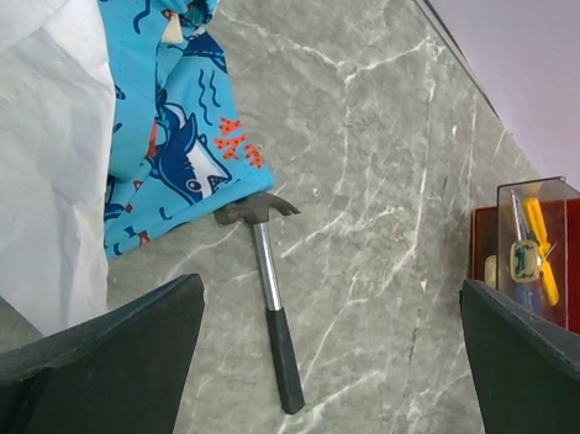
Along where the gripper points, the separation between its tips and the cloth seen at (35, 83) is 86 millimetres.
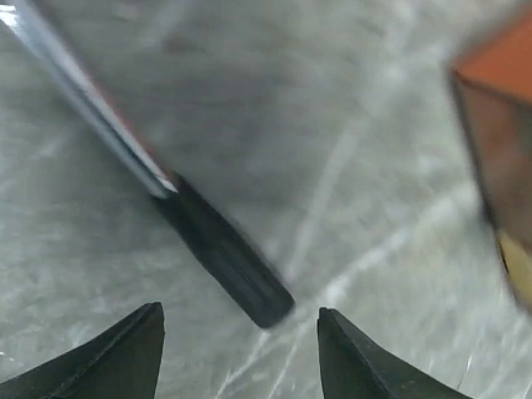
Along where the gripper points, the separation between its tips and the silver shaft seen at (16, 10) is 34 millimetres.
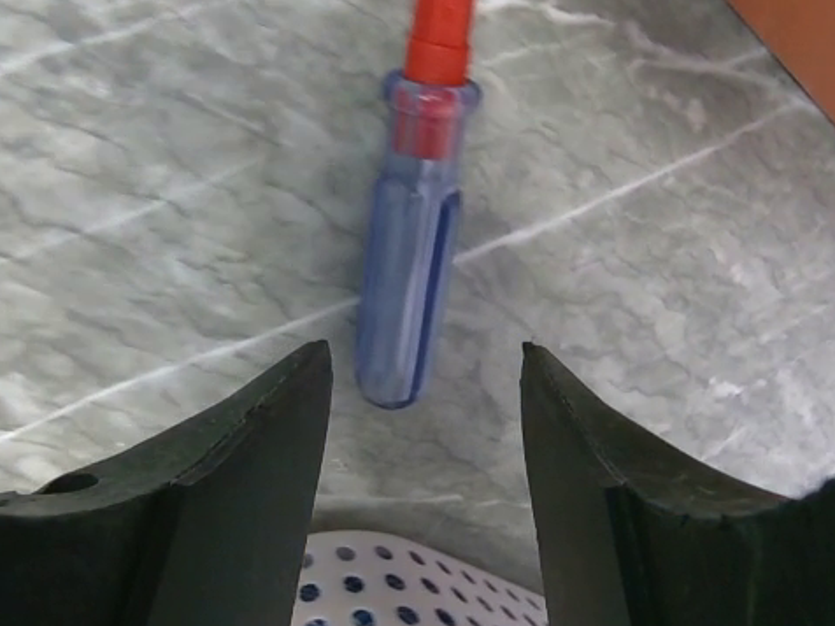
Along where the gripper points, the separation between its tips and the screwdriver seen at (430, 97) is 32 millimetres.
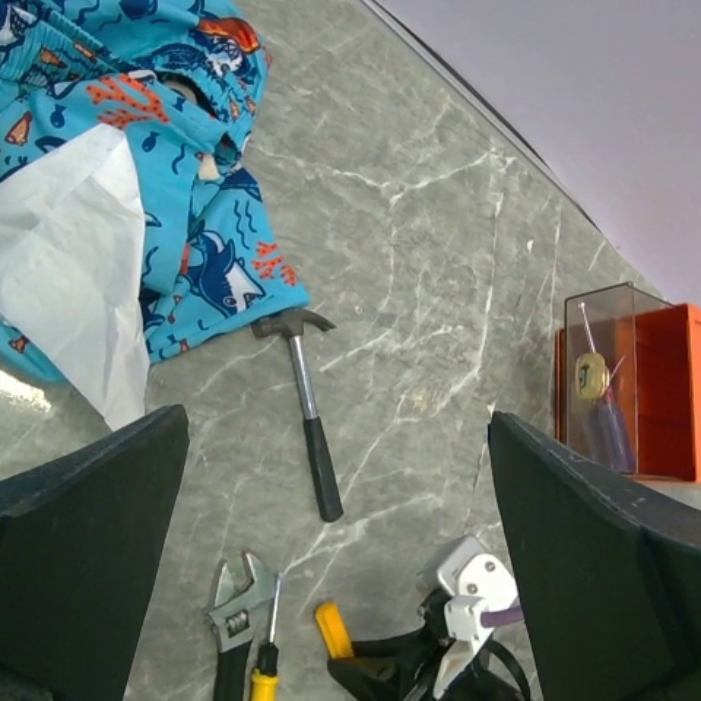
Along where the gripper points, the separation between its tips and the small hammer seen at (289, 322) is 214 millimetres.
